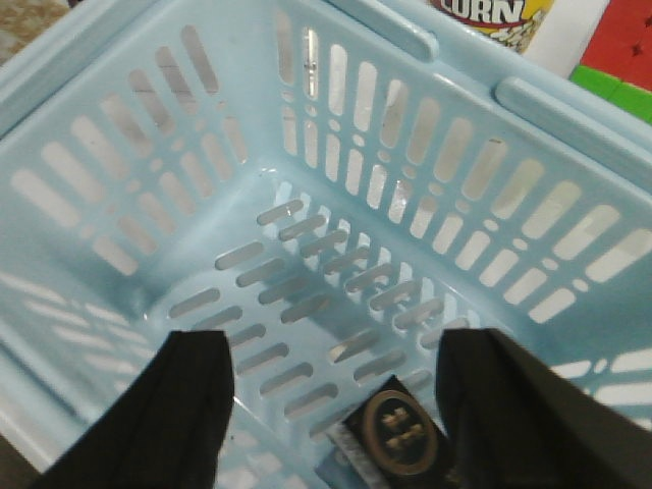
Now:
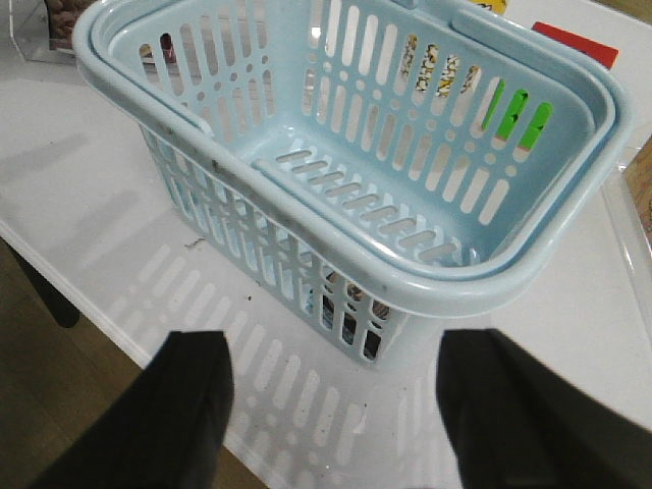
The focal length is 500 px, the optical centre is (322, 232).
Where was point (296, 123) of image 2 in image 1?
[280, 163]
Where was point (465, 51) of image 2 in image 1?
[518, 139]
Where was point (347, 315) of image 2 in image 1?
out of view
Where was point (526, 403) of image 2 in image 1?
on the gripper
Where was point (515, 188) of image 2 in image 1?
[586, 305]
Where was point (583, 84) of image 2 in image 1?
out of view
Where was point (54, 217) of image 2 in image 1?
out of view
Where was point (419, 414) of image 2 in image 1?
out of view
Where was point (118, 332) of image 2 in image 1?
out of view
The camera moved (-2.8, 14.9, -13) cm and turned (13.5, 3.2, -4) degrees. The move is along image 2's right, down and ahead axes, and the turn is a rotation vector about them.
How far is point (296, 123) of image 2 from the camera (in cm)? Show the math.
Match in image 1: (280, 163)
Lens distortion: small
Corrected for the turn = (280, 163) rotated by (-13.5, -3.2, 4) degrees = (253, 278)
Parallax in y = 278 − 123 = 155 px
Pixels from centre = 278 − 232 = 46 px
Depth = (focal length × move down − pixels from centre × move ahead) ÷ parallax = (500 × 14.9 − 46 × (-13)) ÷ 155 = (7450 − (-598)) ÷ 155 = 8048 ÷ 155 = 51.9 cm
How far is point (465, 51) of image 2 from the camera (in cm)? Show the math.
Match in image 1: (518, 139)
Lens distortion: small
Corrected for the turn = (518, 139) rotated by (-13.5, -3.2, 4) degrees = (486, 271)
Parallax in y = 271 − 51 = 220 px
Pixels from centre = 271 − 232 = 39 px
Depth = (focal length × move down − pixels from centre × move ahead) ÷ parallax = (500 × 14.9 − 39 × (-13)) ÷ 220 = (7450 − (-507)) ÷ 220 = 7957 ÷ 220 = 36.2 cm
